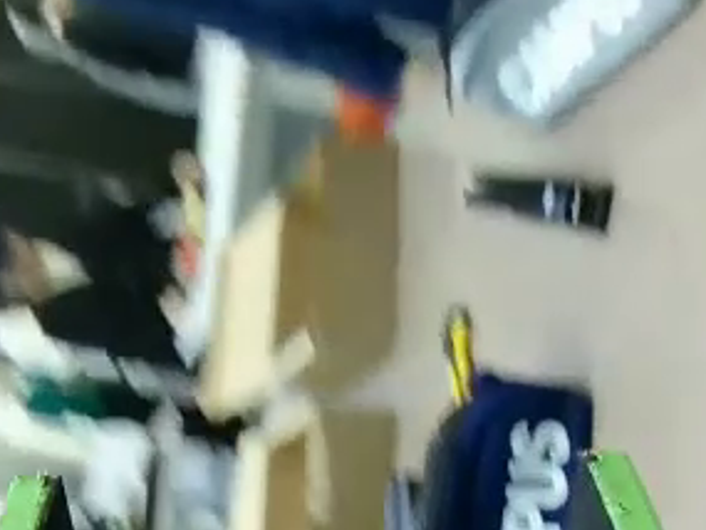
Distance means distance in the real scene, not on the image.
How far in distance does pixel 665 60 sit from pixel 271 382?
1.986 feet

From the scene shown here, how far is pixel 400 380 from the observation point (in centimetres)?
85.9

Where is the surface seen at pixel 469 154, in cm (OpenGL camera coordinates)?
(10.2, 9.5, -78.1)

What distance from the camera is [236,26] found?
2.918 ft

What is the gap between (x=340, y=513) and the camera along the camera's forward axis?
31.56 inches

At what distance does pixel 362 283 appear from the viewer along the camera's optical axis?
89.6cm

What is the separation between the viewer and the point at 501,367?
0.668 m

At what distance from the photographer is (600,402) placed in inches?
21.05

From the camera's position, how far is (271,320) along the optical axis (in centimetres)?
104.8

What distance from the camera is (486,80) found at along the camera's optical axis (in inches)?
24.70

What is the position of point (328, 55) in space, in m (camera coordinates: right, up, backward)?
(-0.024, 0.215, -0.918)

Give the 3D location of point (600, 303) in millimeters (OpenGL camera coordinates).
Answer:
(155, -24, -553)

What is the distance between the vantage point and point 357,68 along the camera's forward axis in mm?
932

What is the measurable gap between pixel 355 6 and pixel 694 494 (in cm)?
58.4

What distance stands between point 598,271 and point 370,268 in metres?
0.372

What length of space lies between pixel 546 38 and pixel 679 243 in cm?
17.2
